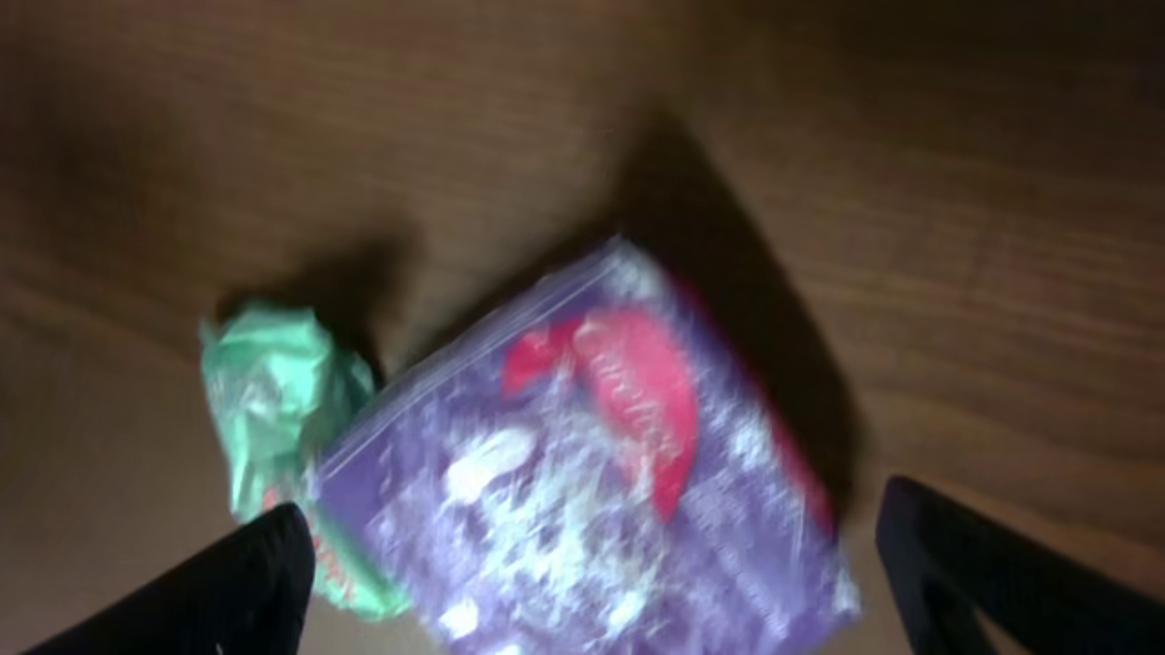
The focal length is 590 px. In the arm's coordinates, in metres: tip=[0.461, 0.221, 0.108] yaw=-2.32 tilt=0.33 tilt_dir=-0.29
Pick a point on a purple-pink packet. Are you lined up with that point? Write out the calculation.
Purple-pink packet: at (568, 483)
Where the gripper would land: (609, 438)
Gap right in the picture ≈ -0.010 m
Gap up in the picture ≈ -0.012 m
Picture right, in the arm's axes = (cos(yaw), sin(yaw)) = (cos(-2.32), sin(-2.32)) = (-0.681, -0.732)
Picture up, in the arm's axes = (-sin(yaw), cos(yaw)) = (0.732, -0.681)
Move = gap right × picture right + gap up × picture up = -0.010 × (-0.681, -0.732) + (-0.012) × (0.732, -0.681) = (-0.002, 0.015) m
Target = tip + move = (0.461, 0.221) + (-0.002, 0.015) = (0.459, 0.236) m
Length of the move = √((-0.002)² + 0.015²) = 0.015 m
Lined up (within 0.02 m)? 0.015 < 0.02, so yes
